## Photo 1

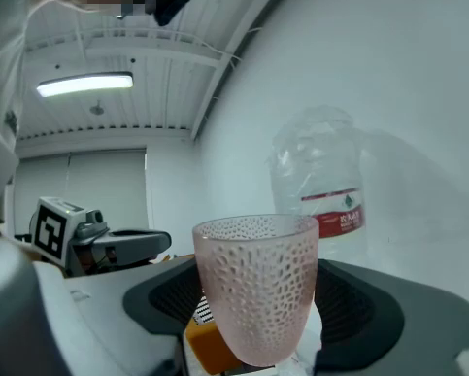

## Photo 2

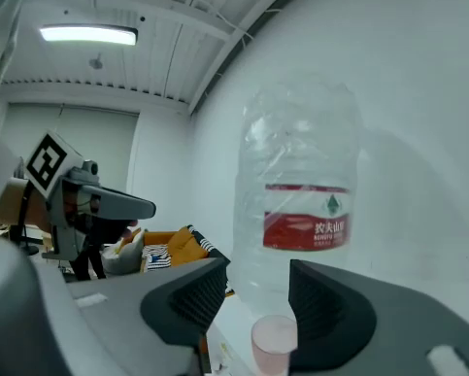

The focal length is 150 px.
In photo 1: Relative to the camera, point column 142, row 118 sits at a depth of 2.44 meters.
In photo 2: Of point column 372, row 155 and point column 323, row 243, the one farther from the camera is point column 372, row 155.
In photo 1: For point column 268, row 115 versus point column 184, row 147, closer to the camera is point column 268, row 115.
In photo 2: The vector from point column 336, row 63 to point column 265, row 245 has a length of 0.78 meters.
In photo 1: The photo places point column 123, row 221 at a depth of 2.55 meters.
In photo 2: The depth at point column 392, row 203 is 0.27 meters.
